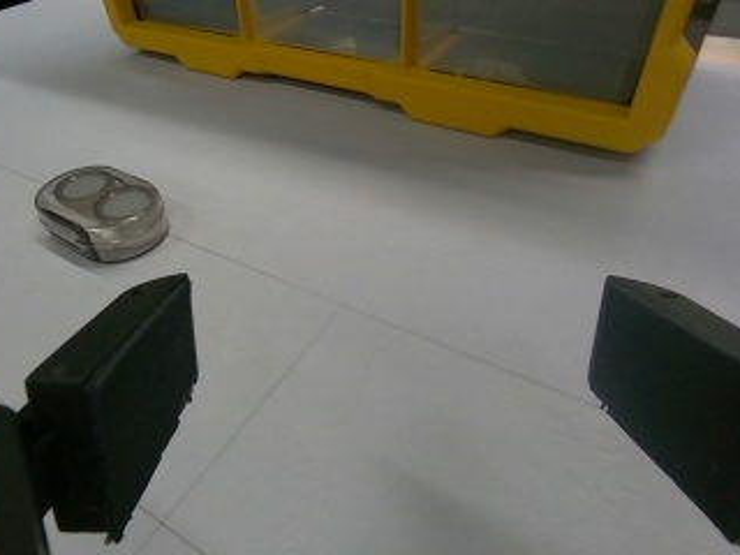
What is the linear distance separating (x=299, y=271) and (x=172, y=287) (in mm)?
117

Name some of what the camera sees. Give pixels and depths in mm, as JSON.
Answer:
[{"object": "case", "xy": [102, 213], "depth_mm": 210}]

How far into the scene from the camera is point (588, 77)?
24.3 centimetres

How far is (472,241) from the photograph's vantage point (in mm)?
216

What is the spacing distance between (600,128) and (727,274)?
87mm

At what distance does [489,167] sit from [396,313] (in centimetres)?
10.9

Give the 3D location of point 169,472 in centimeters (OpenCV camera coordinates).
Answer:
(-5.9, 5.8, 14.5)

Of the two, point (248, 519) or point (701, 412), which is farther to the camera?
point (248, 519)

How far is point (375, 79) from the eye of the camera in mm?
292

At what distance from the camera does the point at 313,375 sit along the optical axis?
0.555 feet

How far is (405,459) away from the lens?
147mm

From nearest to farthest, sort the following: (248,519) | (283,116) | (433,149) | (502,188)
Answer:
(248,519) → (502,188) → (433,149) → (283,116)

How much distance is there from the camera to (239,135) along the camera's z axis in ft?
0.953

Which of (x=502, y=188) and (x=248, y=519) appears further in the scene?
(x=502, y=188)

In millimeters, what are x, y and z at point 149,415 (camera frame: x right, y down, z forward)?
(-34, 21, 76)

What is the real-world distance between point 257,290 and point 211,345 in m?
0.030

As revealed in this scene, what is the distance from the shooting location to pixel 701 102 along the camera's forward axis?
300 millimetres

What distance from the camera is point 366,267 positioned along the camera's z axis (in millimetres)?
206
